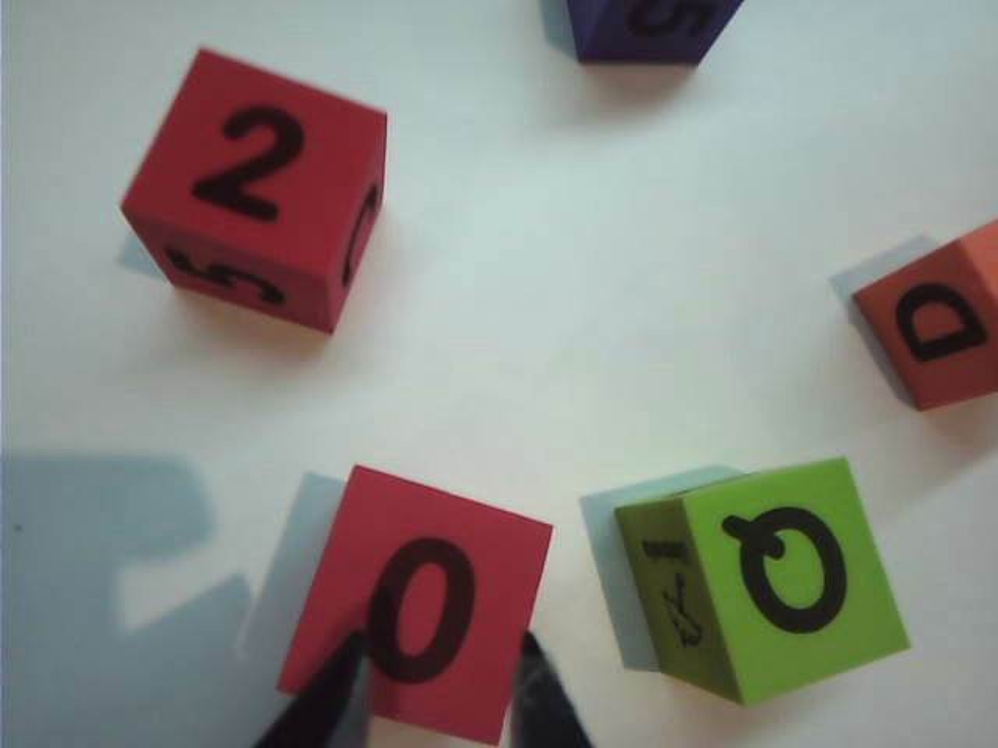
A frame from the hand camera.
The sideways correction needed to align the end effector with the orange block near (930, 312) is 14.8 cm to the right.
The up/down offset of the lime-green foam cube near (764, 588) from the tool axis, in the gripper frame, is 5.4 cm down.
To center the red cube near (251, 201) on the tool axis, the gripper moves 5.6 cm to the left and 3.2 cm up.
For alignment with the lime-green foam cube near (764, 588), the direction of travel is right.
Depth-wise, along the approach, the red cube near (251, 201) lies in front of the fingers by 10.9 cm.
